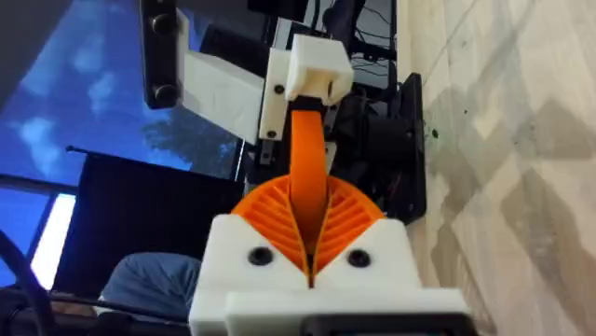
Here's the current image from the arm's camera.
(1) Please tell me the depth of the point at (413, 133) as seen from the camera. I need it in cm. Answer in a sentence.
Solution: The distance from the camera to the point at (413, 133) is 41.8cm.
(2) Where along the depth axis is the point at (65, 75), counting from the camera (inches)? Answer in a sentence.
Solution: Seen from the camera, the point at (65, 75) lies at a depth of 95.1in.
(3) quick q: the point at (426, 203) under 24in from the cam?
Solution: yes
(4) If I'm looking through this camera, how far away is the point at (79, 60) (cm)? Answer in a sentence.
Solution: The camera sees the point at (79, 60) at a depth of 246.6cm.
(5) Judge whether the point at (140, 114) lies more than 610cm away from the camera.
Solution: no
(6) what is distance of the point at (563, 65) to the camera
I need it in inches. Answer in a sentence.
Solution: The point at (563, 65) sits 9.3in from the camera.
